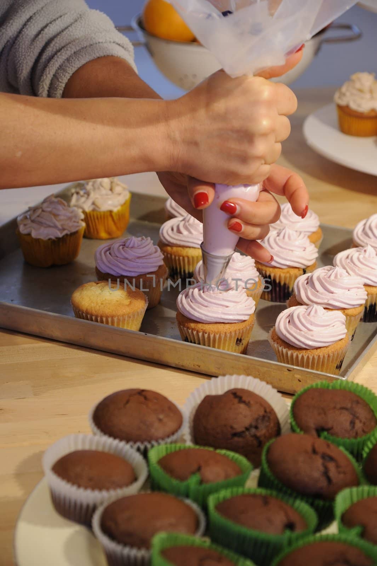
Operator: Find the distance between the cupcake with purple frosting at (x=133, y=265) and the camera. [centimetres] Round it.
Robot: About 109 centimetres from the camera.
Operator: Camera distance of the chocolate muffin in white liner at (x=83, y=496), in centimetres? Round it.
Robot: I'd say 68 centimetres.
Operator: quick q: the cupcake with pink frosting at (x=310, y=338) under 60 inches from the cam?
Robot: yes
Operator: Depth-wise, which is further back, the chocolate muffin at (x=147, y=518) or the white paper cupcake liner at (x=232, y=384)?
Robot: The white paper cupcake liner is the more distant one.
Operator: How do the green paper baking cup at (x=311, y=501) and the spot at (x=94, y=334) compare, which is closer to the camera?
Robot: Pretty sure it's the green paper baking cup at (x=311, y=501).
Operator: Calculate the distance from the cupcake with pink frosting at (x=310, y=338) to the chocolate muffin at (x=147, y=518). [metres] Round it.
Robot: My estimate is 0.33 metres.
